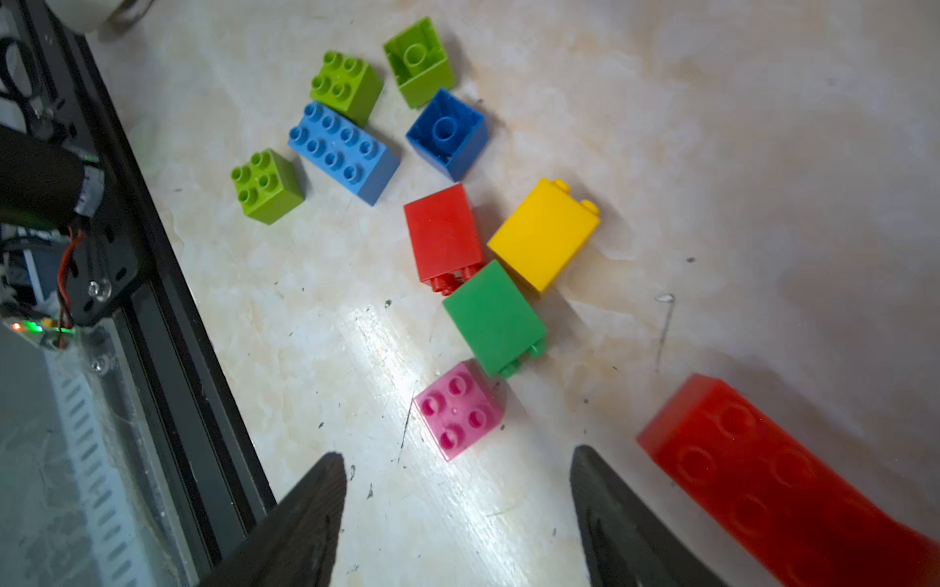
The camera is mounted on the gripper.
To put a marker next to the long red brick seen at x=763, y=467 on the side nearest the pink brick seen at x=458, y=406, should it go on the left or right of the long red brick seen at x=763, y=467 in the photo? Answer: Left.
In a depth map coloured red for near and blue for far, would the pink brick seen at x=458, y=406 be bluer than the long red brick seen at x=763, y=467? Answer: Yes.
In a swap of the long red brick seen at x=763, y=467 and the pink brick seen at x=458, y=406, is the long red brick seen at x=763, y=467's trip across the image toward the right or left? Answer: Left.
